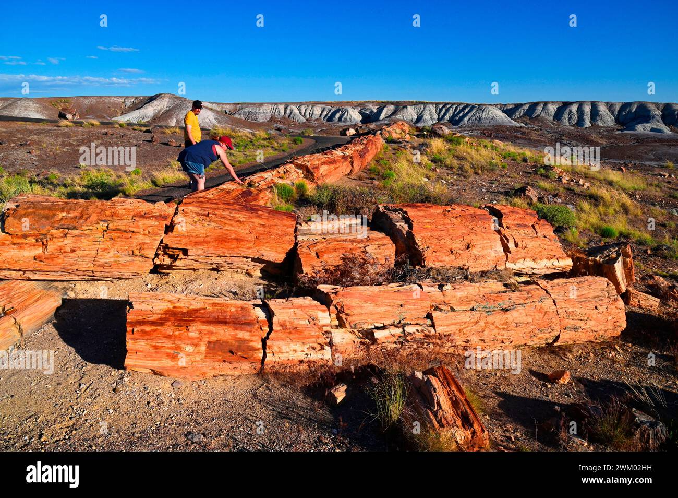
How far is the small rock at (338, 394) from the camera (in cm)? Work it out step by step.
Endpoints: (337, 384), (337, 405)
Physical size ≈ 21.4 cm
Size in the image = 405 - 384 = 21 px
Focal length ≈ 380 px
Depth = focal length * physical size / size in the image = 380 * 21.4 / 21 = 387.2 cm
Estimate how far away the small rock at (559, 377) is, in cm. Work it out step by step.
Endpoints: (547, 377), (570, 377)
Physical size ≈ 27.3 cm
Size in the image = 570 - 547 = 23 px
Depth = focal length * physical size / size in the image = 380 * 27.3 / 23 = 451.0 cm
